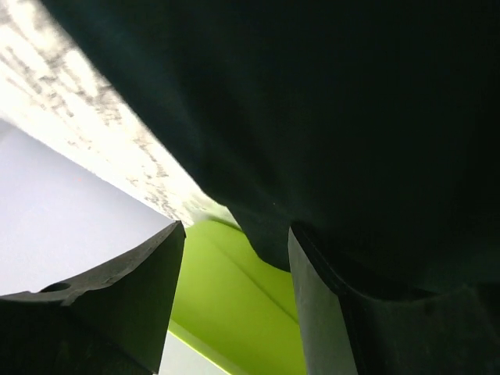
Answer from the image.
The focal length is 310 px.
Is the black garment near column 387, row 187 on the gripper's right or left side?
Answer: right
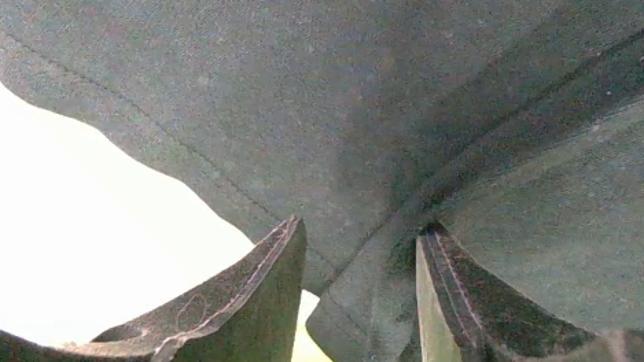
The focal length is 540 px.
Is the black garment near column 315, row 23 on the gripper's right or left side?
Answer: left
